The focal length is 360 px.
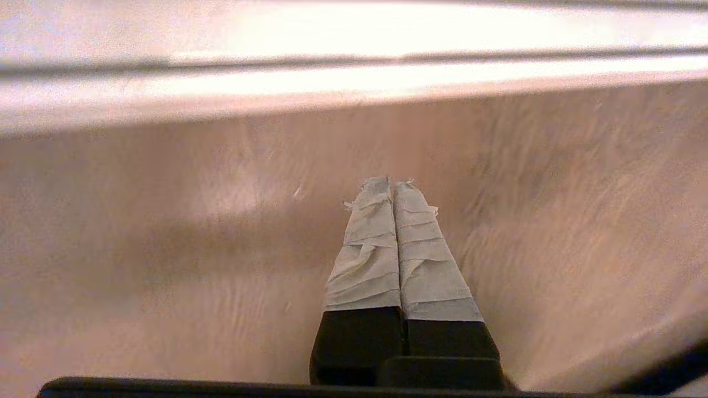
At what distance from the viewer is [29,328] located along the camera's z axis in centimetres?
32.3

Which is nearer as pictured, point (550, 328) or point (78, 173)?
point (78, 173)

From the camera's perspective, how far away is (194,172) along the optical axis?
0.996ft

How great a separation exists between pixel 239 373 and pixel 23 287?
0.823ft

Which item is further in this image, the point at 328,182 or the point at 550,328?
the point at 550,328

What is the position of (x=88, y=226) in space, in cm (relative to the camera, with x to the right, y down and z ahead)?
(-22.2, 1.9, 29.6)

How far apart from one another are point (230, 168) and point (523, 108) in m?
0.342

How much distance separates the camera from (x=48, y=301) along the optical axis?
1.043 feet

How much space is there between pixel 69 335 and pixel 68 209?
0.143 meters

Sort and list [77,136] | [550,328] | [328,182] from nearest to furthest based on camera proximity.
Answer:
[77,136]
[328,182]
[550,328]

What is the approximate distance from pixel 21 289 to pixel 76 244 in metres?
0.064

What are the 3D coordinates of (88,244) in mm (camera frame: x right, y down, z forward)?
(-228, 35, 304)

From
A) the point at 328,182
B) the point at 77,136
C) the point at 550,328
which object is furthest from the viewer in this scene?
the point at 550,328

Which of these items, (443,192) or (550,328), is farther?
(550,328)

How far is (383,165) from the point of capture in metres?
0.382

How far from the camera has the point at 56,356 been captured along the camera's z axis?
0.348 metres

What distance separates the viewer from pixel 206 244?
1.127 feet

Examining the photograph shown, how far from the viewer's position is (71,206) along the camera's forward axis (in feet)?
0.929

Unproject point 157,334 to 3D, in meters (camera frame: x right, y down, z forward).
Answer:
(-0.209, 0.138, 0.377)

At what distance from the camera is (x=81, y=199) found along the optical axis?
0.283 metres

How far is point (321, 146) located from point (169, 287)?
0.674 ft

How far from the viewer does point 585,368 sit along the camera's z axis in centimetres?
93.0

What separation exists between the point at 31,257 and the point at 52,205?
0.055 m
